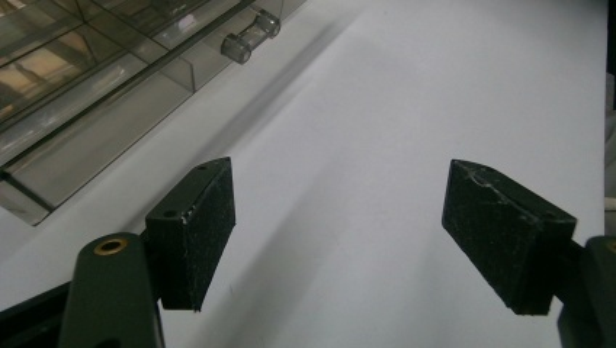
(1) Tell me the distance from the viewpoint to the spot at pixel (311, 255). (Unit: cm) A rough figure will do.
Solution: 15
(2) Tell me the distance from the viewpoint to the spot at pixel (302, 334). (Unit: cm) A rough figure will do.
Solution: 13
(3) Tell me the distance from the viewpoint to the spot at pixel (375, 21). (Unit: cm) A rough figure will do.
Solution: 25
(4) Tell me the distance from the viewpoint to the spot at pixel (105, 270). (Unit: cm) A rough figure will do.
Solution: 6
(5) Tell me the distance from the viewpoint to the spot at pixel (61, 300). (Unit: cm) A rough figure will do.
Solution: 6
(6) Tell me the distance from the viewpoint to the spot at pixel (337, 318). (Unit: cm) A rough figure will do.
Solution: 14
